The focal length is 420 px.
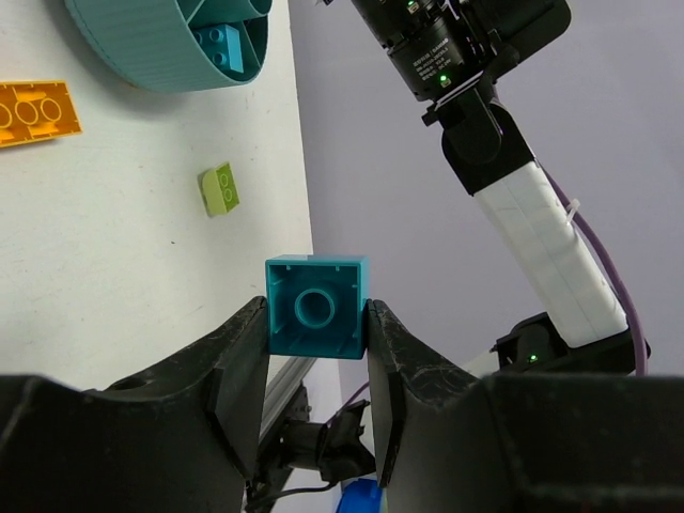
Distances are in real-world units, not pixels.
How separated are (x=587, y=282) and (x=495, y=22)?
0.23m

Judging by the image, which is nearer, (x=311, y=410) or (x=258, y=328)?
(x=258, y=328)

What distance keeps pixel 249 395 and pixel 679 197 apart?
751mm

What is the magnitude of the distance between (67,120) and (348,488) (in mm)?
878

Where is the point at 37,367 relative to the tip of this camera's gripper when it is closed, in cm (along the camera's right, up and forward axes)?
(-18.0, -5.0, 11.0)

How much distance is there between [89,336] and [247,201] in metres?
0.27

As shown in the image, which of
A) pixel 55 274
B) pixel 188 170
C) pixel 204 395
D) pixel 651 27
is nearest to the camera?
pixel 204 395

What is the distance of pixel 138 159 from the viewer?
0.34 m

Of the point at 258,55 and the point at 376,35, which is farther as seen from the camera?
the point at 258,55

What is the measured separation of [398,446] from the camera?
65mm

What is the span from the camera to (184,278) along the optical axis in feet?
1.32

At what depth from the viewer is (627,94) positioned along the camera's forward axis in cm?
61.1

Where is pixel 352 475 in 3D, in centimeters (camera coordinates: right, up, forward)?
(2.3, -27.4, 53.2)

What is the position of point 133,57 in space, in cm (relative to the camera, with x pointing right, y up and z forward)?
(-13.5, 13.7, 27.9)

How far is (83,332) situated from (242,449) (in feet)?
0.82

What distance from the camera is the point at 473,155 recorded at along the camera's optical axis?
32.8 cm

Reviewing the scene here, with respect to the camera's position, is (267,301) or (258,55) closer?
(267,301)

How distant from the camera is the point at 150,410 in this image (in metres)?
0.05

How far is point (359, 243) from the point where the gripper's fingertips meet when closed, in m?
0.64

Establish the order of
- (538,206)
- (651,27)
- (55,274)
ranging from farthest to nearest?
(651,27), (538,206), (55,274)

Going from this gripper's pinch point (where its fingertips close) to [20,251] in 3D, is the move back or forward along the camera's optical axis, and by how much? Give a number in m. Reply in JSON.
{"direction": "forward", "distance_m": 0.101}

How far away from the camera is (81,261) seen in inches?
11.45

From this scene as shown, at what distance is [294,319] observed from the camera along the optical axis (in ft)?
0.48

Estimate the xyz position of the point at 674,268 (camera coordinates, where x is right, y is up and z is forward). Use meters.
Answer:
(0.524, -0.013, 0.638)

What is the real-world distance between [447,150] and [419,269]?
44.7cm

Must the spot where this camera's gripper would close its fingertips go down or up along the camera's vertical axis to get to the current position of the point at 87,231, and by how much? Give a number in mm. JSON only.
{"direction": "up", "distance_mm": 37}

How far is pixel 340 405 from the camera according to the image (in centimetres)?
89.6
